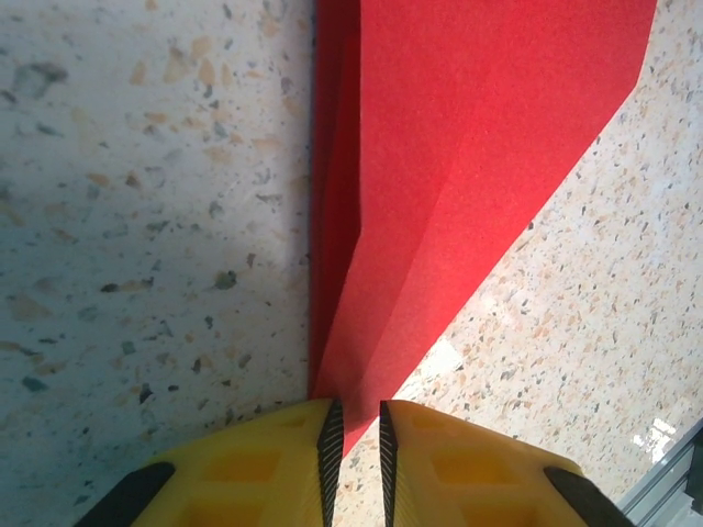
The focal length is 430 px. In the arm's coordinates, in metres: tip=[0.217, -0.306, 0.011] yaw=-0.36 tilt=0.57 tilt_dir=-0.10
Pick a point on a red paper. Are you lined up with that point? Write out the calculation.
Red paper: at (487, 96)
Where the gripper would land: (353, 416)
Offset right in the picture ≈ 0.030 m
Offset up in the picture ≈ 0.067 m
Picture right, in the arm's axes = (cos(yaw), sin(yaw)) = (cos(-0.36), sin(-0.36)) = (0.936, -0.352)
Picture up, in the arm's axes = (-sin(yaw), cos(yaw)) = (0.352, 0.936)
Move = offset right × picture right + offset up × picture up = 0.030 × (0.936, -0.352) + 0.067 × (0.352, 0.936) = (0.052, 0.052) m
New position = tip + move = (0.217, -0.306) + (0.052, 0.052) = (0.269, -0.254) m
Distance to move = √(0.052² + 0.052²) = 0.074 m
Lined up (within 0.02 m)? 0.074 ≥ 0.02, so no
